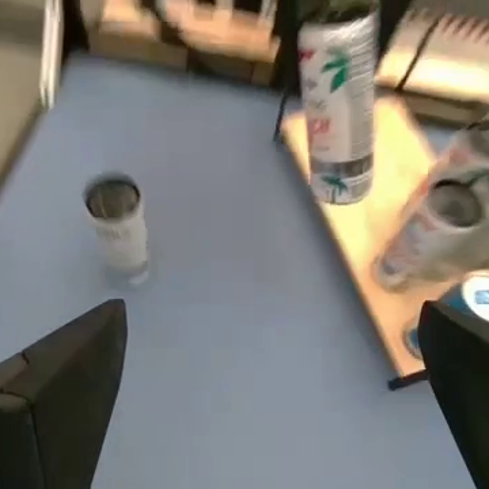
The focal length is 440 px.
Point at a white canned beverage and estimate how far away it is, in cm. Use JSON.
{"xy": [113, 194], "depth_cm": 43.0}
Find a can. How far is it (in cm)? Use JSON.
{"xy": [424, 256], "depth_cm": 44.6}
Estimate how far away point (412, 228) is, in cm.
43.9
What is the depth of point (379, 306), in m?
0.52
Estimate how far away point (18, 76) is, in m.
1.81
